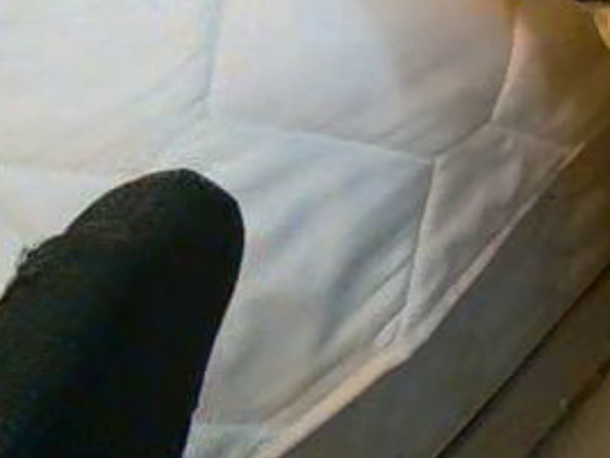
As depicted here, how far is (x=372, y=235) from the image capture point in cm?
36.4

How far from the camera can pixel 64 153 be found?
35.3 cm

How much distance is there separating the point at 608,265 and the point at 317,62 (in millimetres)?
326

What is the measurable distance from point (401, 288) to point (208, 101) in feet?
0.349

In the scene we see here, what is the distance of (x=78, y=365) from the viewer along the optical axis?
2.84 inches

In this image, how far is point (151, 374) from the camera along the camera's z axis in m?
0.082

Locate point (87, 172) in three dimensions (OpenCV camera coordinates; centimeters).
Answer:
(-7.6, -2.1, 35.0)

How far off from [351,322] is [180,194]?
281mm

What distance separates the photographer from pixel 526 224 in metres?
0.430

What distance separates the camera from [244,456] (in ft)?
1.218

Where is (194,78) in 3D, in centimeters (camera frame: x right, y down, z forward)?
(-4.0, -5.6, 35.5)

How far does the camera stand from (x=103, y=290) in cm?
7.9

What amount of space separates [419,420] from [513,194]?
14.9 cm

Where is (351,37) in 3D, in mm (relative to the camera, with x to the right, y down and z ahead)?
(18, -72, 354)

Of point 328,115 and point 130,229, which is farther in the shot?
point 328,115

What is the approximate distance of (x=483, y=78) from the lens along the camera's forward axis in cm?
36.9

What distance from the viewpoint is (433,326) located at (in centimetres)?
39.6

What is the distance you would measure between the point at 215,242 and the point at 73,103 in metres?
0.276

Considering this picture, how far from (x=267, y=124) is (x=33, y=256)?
10.49 inches
